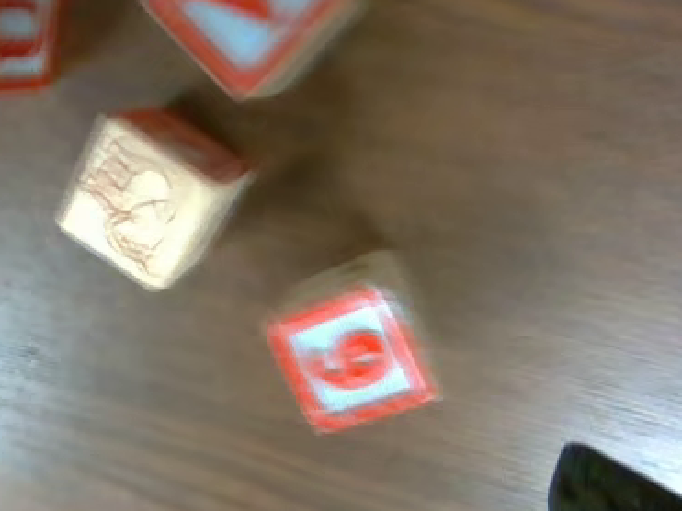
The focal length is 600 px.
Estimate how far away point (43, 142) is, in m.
0.173
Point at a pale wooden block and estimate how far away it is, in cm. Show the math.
Pixel: (159, 184)
Endpoints: (105, 258), (190, 127)
Span in the image = sqrt((190 - 105)^2 + (258 - 127)^2) = 156 px
True span: about 3.8 cm
Depth = focal length * true span / span in the image = 600 * 3.8 / 156 = 14.6 cm
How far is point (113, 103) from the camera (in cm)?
16.4
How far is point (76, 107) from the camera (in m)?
0.167
